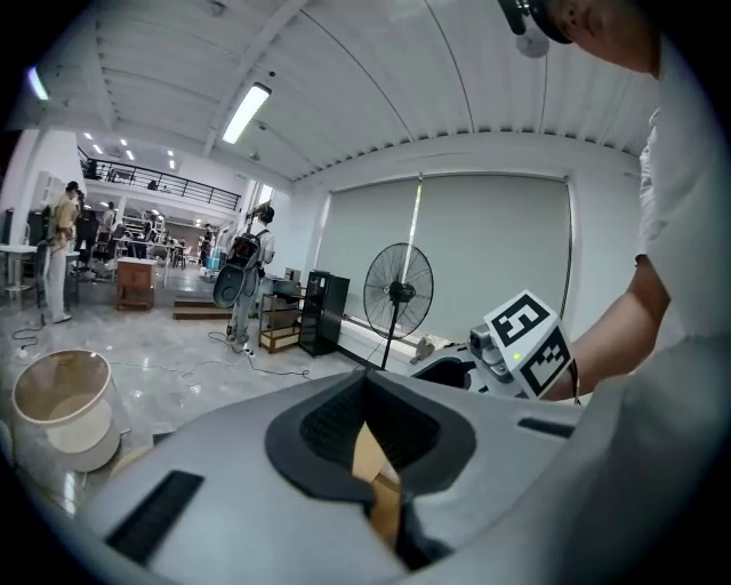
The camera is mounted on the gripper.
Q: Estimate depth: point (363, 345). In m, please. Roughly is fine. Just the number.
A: 2.2
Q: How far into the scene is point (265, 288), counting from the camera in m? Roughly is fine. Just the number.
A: 2.6
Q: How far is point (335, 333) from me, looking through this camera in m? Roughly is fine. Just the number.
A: 2.3
